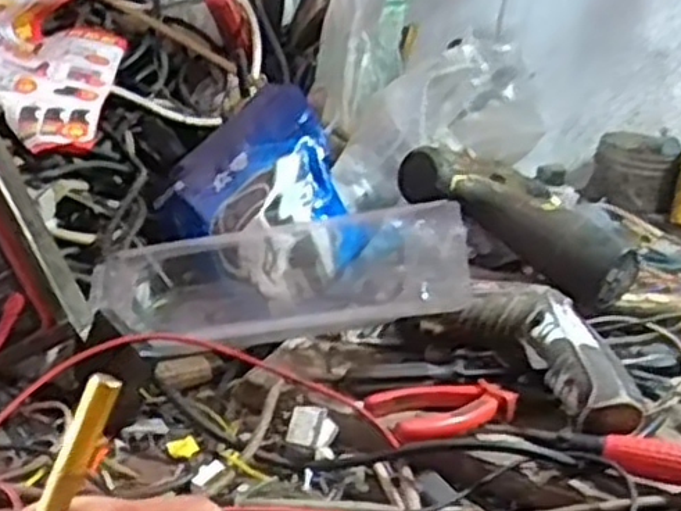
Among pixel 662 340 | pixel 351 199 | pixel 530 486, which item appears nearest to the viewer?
pixel 530 486

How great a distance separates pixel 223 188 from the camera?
2.369 feet

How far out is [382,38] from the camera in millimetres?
923

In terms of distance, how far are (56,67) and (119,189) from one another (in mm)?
142

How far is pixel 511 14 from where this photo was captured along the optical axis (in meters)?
1.161

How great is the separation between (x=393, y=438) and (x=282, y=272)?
0.159 metres

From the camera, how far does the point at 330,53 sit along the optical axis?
3.095ft

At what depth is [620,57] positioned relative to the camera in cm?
114.3

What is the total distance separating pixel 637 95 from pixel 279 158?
57.4 centimetres

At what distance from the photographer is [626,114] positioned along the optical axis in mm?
1146

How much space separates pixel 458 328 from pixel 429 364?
1.31 inches

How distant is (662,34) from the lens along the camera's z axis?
1126 millimetres

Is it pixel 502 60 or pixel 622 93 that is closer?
pixel 502 60

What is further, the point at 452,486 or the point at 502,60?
the point at 502,60

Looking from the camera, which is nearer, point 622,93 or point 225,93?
point 225,93

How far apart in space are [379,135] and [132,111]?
9.67 inches

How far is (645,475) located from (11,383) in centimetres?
41.3

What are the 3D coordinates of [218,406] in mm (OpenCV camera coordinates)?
(-85, 105, 643)

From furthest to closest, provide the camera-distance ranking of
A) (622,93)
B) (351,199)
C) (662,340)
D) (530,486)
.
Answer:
(622,93) > (351,199) > (662,340) > (530,486)

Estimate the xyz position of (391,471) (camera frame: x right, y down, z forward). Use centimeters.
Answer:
(3.1, 13.3, 57.5)

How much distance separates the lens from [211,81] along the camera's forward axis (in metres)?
1.023

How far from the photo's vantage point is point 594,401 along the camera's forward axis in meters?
0.573

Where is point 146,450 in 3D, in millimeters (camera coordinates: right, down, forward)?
(-122, 122, 576)
